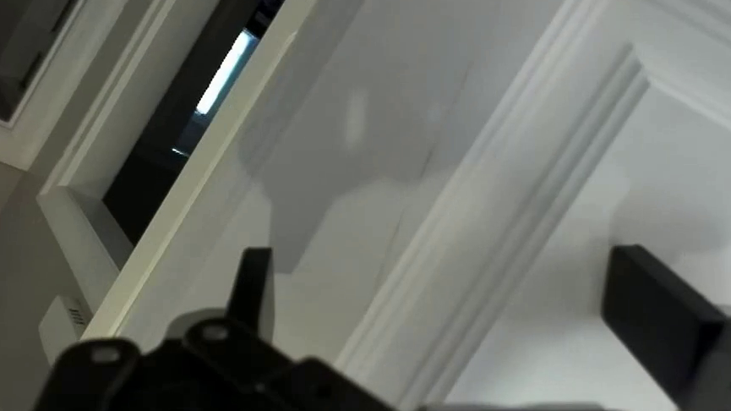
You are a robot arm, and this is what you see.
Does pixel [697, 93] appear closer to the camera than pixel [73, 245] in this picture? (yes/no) Yes
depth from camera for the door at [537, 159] 0.158 m
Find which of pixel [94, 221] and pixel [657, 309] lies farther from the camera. Pixel [94, 221]
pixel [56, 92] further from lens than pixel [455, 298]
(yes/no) Yes
